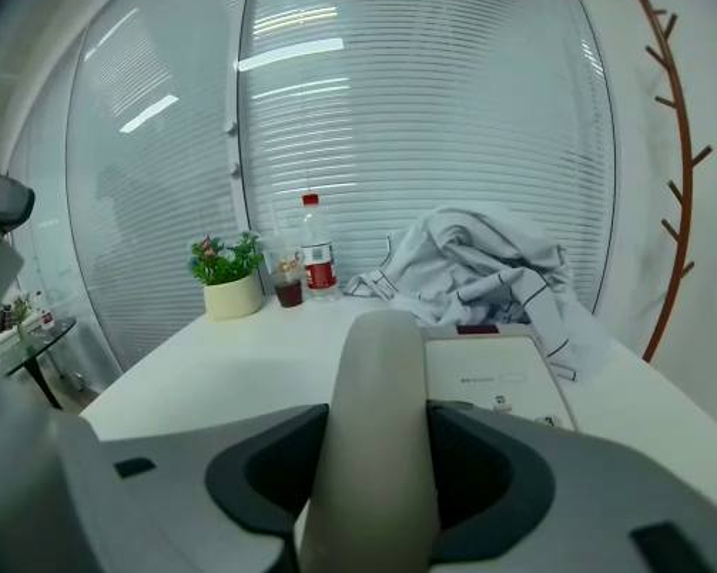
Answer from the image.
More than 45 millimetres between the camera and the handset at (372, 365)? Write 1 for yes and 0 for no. 1
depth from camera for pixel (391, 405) Roughly 92 millimetres from the viewpoint.
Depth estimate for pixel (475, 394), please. Pixel (475, 394) sits about 123 millimetres away.
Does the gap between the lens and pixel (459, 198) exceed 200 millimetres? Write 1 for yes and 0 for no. 1
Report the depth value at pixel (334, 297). About 468 millimetres from the camera.
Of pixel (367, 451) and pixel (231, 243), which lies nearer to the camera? It's pixel (367, 451).
